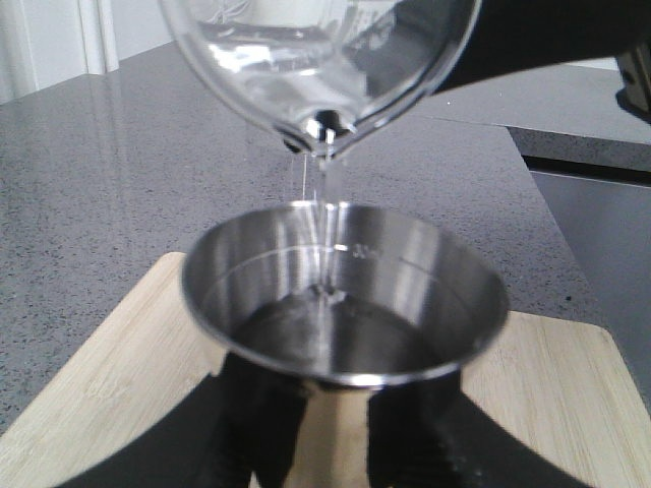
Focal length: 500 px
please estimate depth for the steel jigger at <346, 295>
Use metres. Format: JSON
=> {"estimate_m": 0.094}
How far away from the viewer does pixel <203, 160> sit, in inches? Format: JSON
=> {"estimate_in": 20.3}
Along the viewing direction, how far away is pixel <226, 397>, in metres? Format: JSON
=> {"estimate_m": 0.086}
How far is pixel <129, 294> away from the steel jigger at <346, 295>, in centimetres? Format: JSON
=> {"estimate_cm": 23.2}
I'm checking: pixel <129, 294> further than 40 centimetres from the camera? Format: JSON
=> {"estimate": false}
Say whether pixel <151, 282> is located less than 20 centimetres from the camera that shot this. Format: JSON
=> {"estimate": false}
